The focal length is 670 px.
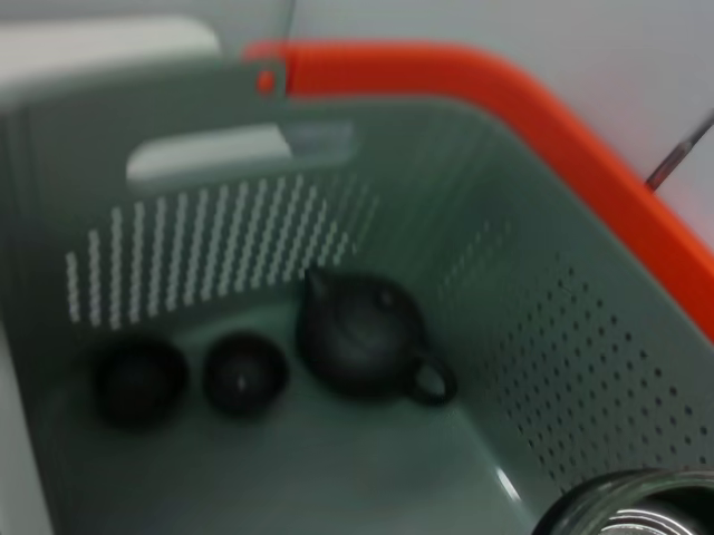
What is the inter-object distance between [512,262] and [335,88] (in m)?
0.131

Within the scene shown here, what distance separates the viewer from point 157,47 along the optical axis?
1.807 ft

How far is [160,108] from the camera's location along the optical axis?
267 millimetres

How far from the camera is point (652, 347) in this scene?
308mm

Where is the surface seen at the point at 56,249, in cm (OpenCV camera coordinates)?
(-13.1, -0.9, 29.0)

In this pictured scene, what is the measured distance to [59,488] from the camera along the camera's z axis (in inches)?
12.47

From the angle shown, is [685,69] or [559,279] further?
[559,279]

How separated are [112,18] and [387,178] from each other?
1.180 feet

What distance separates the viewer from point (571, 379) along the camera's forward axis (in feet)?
1.132

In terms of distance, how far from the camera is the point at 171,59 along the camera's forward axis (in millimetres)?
262

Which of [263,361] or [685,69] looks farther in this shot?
[263,361]

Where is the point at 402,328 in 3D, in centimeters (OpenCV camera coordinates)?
(2.2, 3.4, 38.3)

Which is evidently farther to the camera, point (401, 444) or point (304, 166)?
point (401, 444)

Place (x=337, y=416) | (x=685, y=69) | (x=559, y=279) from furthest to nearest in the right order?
(x=337, y=416) → (x=559, y=279) → (x=685, y=69)

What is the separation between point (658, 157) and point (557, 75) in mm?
75

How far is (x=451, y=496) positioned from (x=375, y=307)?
113 mm

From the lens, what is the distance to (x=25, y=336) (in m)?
0.305

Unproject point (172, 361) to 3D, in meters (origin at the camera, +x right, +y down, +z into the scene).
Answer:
(-0.100, 0.048, 0.354)

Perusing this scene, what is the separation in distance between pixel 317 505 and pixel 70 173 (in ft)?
0.662

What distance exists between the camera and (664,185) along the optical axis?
312 mm

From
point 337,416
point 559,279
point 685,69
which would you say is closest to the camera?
point 685,69

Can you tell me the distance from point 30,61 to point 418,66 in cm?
34.8

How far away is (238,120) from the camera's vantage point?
0.971ft
